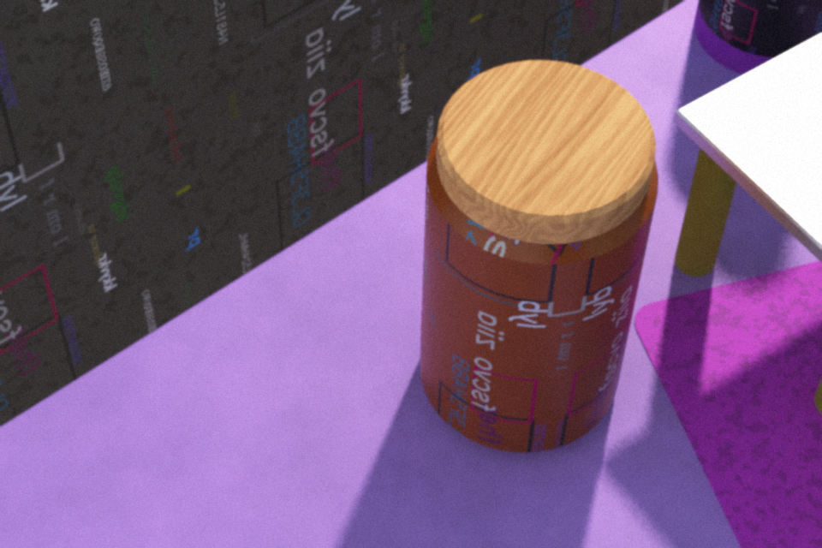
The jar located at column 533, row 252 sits 57 cm from the camera.
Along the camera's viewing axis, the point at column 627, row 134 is 58 cm out.
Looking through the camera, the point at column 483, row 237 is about 57 cm away.
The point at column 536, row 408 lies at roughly 64 cm from the camera.
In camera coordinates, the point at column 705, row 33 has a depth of 80 cm.
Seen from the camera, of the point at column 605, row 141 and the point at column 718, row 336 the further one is the point at column 718, row 336.
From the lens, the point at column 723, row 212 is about 69 cm away.
